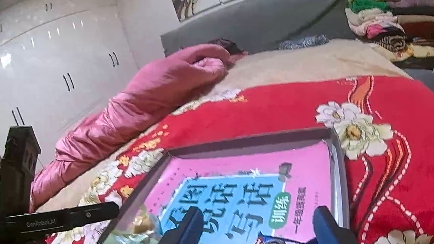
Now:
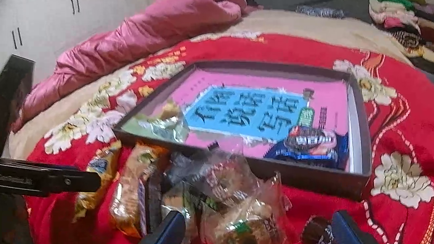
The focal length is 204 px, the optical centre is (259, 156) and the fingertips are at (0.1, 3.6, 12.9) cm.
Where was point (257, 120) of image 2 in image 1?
[226, 224]
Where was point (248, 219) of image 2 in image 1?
out of view
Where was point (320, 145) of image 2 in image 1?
out of view
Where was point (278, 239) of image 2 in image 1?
out of view
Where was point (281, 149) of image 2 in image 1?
out of view
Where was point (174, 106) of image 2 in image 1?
[145, 218]
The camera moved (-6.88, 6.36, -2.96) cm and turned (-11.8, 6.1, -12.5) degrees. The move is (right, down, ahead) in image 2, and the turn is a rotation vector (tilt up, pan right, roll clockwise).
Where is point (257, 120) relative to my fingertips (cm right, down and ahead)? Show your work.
In image 1: (226, 224)
Lens distortion: small
Corrected for the turn = (226, 224) rotated by (11.8, -6.1, 12.5) degrees = (196, 170)
Parallax in x = 196 - 257 = -61 px
Pixels from centre = 196 - 259 = -63 px
Depth = (focal length * move right - pixels from centre * move ahead) / parallax = (204 * (-6.88) - (-63) * (-2.96)) / (-61) = (-1403.52 - 186.48) / (-61) = -1590 / (-61) = 26.1 cm
Right of the camera = (x - centre x) * depth / focal length = (257 - 259) * 26.1 / 204 = -0.3 cm
Down from the camera = (y - centre y) * depth / focal length = (120 - 156) * 26.1 / 204 = -4.6 cm
From the fingertips = (right, down, depth) - fingertips = (-0.3, -4.6, 26.1) - (0.1, 3.6, 12.9) = (-0.4, -8.2, 13.2) cm
Between the fingers? no
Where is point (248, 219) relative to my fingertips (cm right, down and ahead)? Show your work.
In image 1: out of view, so can't triangulate
Estimated depth ≈ 12.3 cm
Right of the camera = (x - centre x) * depth / focal length = (248 - 259) * 12.3 / 204 = -0.7 cm
Down from the camera = (y - centre y) * depth / focal length = (219 - 156) * 12.3 / 204 = 3.8 cm
From the fingertips = (right, down, depth) - fingertips = (-0.7, 3.8, 12.3) - (0.1, 3.6, 12.9) = (-0.8, 0.2, -0.6) cm
Between the fingers? yes
